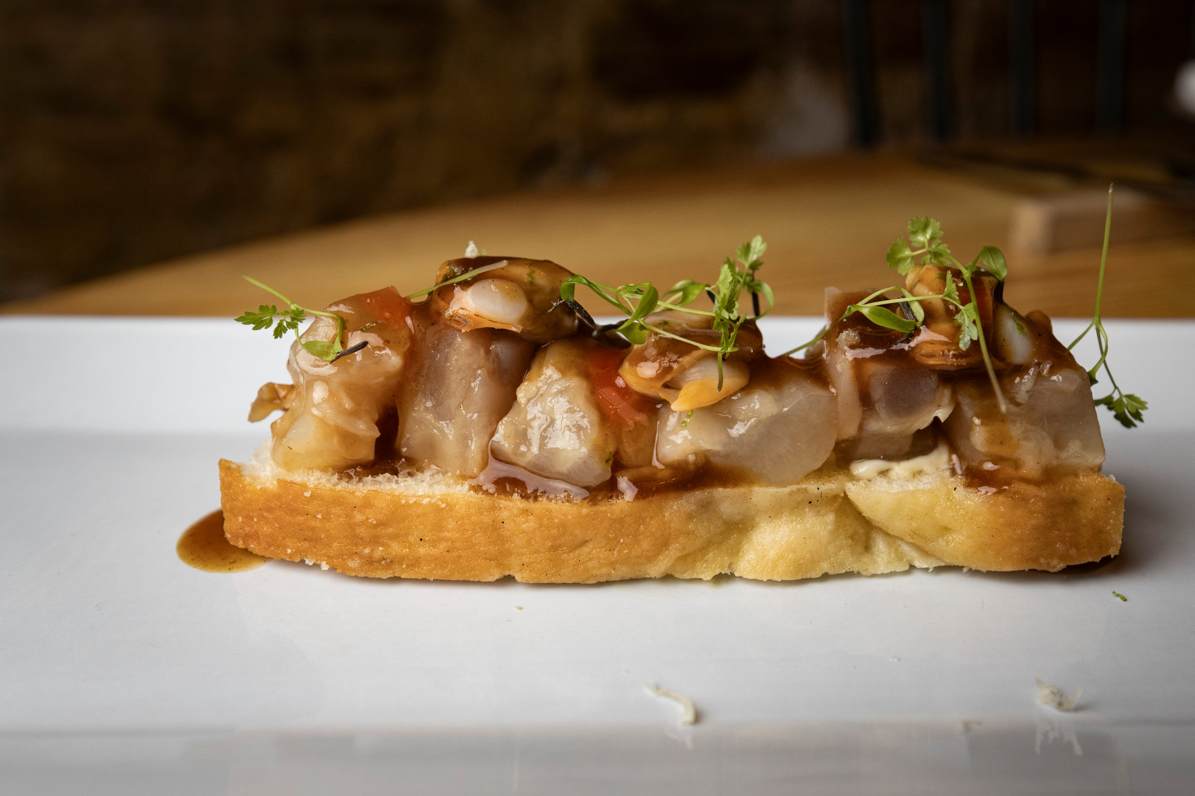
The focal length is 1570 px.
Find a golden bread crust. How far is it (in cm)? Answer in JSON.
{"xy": [667, 527], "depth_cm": 25.1}
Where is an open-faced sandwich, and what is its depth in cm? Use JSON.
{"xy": [680, 427], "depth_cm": 25.0}
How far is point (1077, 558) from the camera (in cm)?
25.4
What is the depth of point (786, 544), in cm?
25.2
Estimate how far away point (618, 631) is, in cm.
23.8
